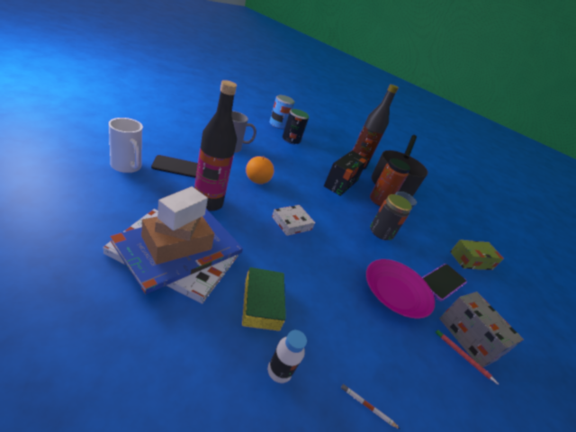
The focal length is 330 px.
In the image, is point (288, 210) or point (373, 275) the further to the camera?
point (288, 210)

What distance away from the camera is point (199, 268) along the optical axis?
0.638 meters

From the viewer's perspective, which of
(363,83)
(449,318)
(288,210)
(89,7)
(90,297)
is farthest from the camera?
(363,83)

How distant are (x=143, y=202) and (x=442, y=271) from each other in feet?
2.533

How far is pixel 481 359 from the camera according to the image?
675mm

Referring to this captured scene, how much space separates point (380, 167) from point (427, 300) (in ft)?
1.739

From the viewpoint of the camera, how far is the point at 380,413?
539 mm

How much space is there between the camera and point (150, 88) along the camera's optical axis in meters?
1.266

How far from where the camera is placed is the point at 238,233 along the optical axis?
78.4cm

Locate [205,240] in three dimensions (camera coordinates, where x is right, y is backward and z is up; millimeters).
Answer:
(-160, -647, -48)

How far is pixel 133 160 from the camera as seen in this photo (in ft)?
2.722

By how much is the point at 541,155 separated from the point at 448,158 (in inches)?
42.11

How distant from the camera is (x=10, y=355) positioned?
0.461 m

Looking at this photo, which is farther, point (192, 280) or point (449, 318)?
point (449, 318)

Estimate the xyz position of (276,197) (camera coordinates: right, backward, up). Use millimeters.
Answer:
(-32, -944, 52)

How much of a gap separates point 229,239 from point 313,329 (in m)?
0.253

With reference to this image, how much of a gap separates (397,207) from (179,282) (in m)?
0.563

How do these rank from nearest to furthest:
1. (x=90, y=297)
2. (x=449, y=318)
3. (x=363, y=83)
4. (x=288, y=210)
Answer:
1. (x=90, y=297)
2. (x=449, y=318)
3. (x=288, y=210)
4. (x=363, y=83)

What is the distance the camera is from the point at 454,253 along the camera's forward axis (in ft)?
3.163

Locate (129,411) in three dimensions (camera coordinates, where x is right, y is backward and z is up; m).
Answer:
(-0.215, -0.451, -0.264)

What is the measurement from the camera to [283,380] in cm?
53.4

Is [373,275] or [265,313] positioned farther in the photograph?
[373,275]

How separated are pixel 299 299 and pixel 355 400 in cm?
20.8
